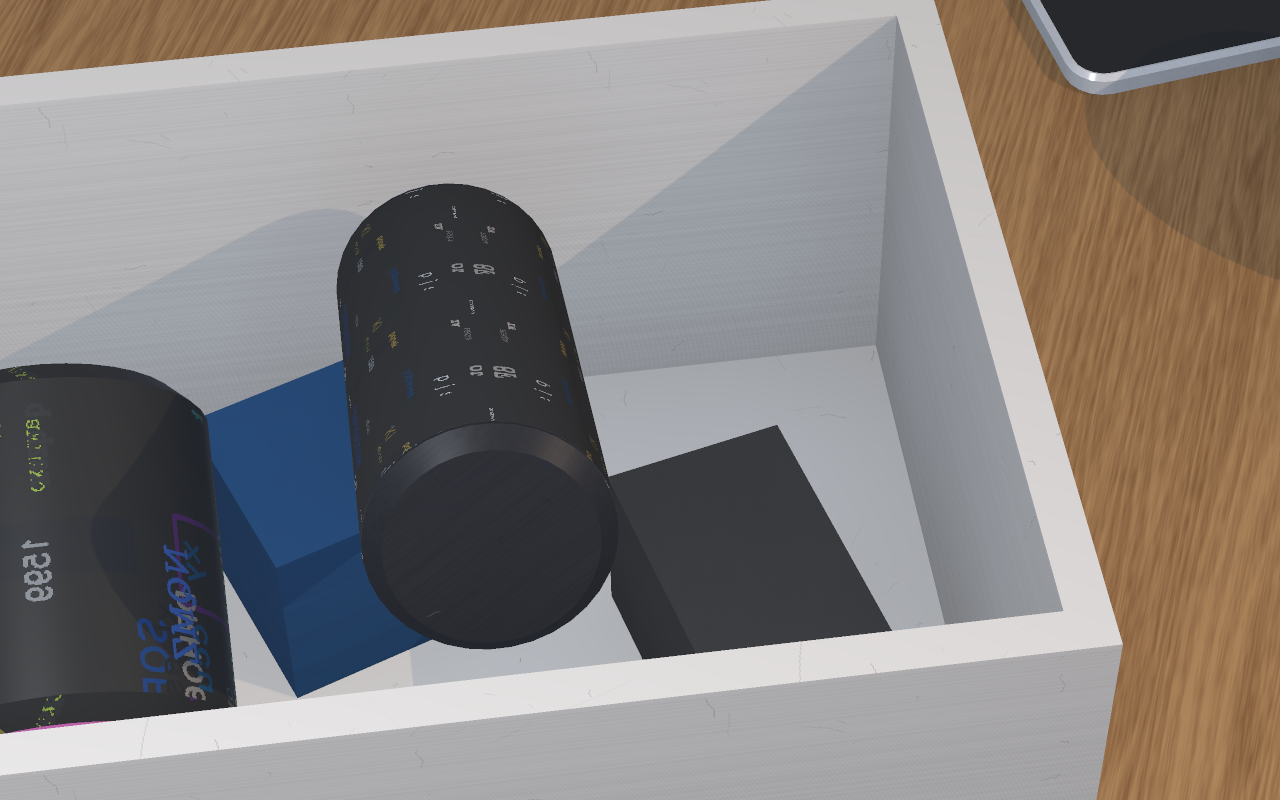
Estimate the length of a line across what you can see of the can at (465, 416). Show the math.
True size: about 5.2 cm
Opposite edges: (350, 428), (589, 404)
Size in pixels = sqrt((589 - 350)^2 + (428 - 404)^2) = 240 px
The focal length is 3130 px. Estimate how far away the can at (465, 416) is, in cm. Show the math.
Depth = focal length * true size / size in pixels = 3130 * 5.2 / 240 = 67.8 cm
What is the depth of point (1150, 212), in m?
0.870
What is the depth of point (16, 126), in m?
0.736
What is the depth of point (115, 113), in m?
0.737
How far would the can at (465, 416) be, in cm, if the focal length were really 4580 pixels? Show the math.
Depth = focal length * true size / size in pixels = 4580 * 5.2 / 240 = 99.2 cm
